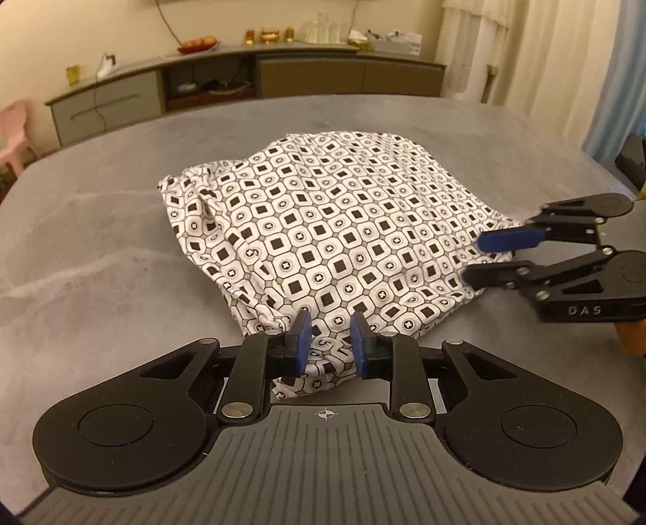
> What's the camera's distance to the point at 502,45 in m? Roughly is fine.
1.5 meters
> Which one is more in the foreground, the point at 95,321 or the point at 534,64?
the point at 95,321
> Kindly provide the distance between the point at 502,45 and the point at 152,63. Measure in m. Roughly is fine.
2.2 meters
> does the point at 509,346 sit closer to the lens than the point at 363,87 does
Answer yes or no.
yes
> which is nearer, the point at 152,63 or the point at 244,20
the point at 152,63
